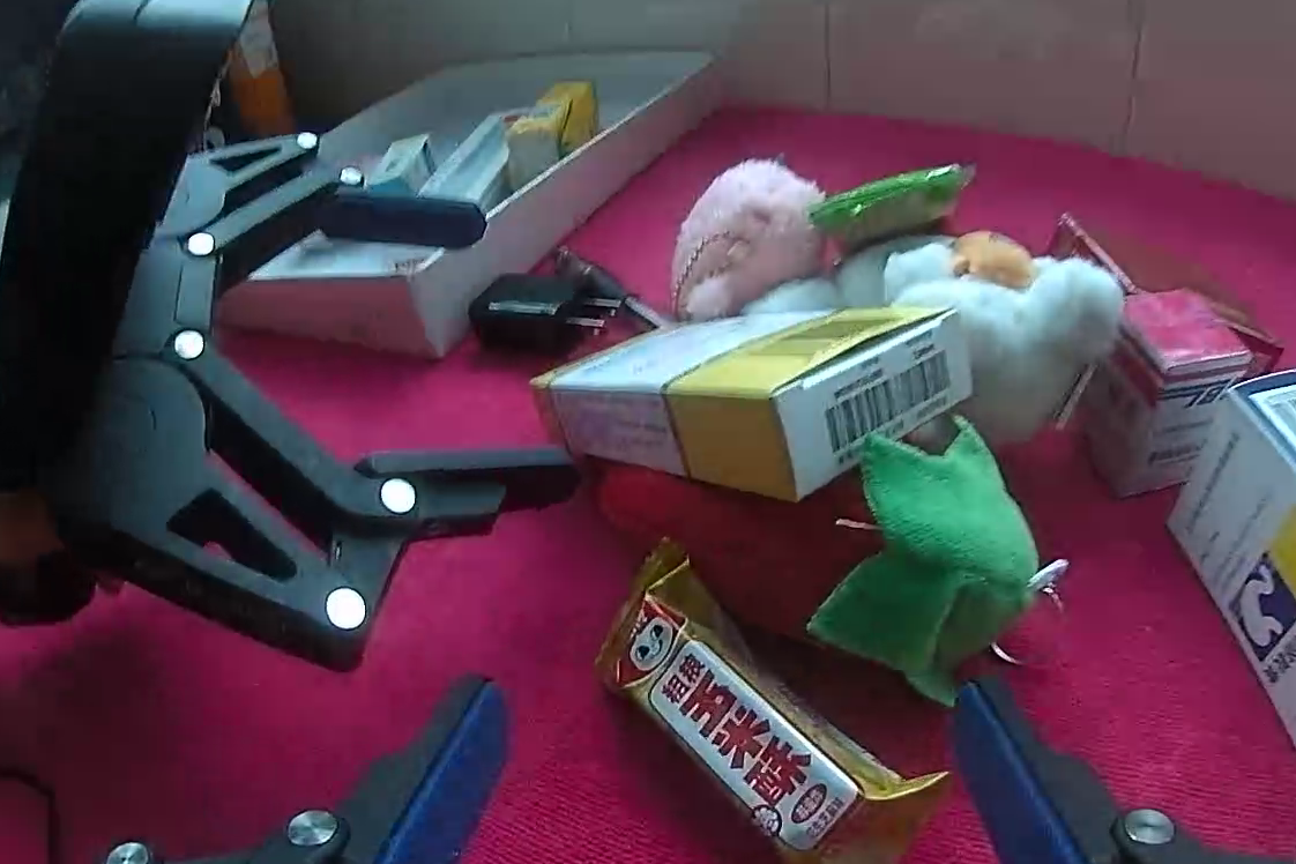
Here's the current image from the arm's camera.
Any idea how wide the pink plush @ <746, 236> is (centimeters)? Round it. 5 centimeters
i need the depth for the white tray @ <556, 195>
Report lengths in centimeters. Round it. 30 centimeters
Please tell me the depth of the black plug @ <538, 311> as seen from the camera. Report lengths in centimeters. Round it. 24 centimeters
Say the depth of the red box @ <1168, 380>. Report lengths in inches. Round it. 6 inches
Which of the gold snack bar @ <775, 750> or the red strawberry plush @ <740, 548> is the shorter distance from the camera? the gold snack bar
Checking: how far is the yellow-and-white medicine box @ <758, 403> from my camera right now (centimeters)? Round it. 12 centimeters
